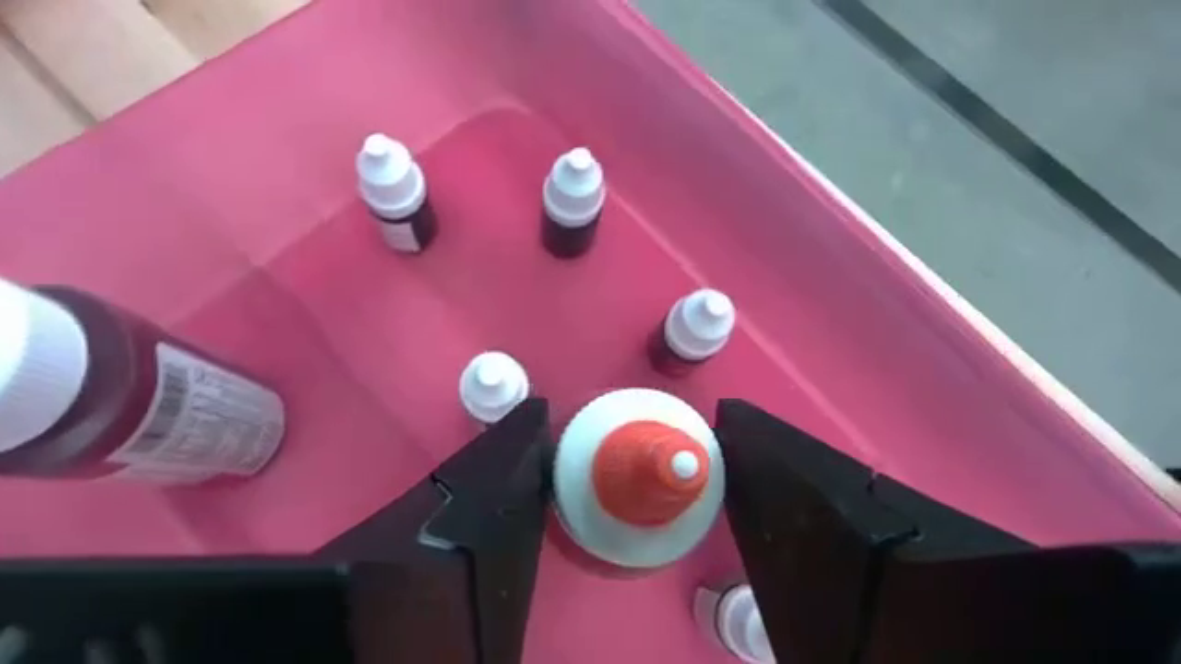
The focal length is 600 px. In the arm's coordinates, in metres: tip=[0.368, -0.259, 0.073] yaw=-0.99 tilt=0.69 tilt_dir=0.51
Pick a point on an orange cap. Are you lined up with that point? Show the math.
Orange cap: at (639, 489)
Where the gripper would land if lowered straight down: (645, 431)
Gap right in the image ≈ -0.004 m
Gap up in the image ≈ -0.011 m
Image right, in the arm's axes = (cos(yaw), sin(yaw)) = (cos(-0.99), sin(-0.99)) = (0.549, -0.836)
Image up, in the arm's axes = (-sin(yaw), cos(yaw)) = (0.836, 0.549)
Move = gap right × image right + gap up × image up = -0.004 × (0.549, -0.836) + (-0.011) × (0.836, 0.549) = (-0.011, -0.003) m
Goal = tip + move = (0.368, -0.259) + (-0.011, -0.003) = (0.357, -0.262) m
Length of the move = √((-0.011)² + (-0.003)²) = 0.011 m
Lined up (within 0.02 m)? 0.011 < 0.02, so yes
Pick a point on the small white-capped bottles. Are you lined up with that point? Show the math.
Small white-capped bottles: at (571, 200)
Where the gripper would land if lowered straight down: (645, 431)
Gap right in the image ≈ -0.014 m
Gap up in the image ≈ 0.072 m
Image right, in the arm's axes = (cos(yaw), sin(yaw)) = (cos(-0.99), sin(-0.99)) = (0.549, -0.836)
Image up, in the arm's axes = (-sin(yaw), cos(yaw)) = (0.836, 0.549)
Move = gap right × image right + gap up × image up = -0.014 × (0.549, -0.836) + 0.072 × (0.836, 0.549) = (0.053, 0.051) m
Goal = tip + move = (0.368, -0.259) + (0.053, 0.051) = (0.421, -0.208) m
Length of the move = √(0.053² + 0.051²) = 0.074 m
Lined up (within 0.02 m)? 0.074 ≥ 0.02, so no
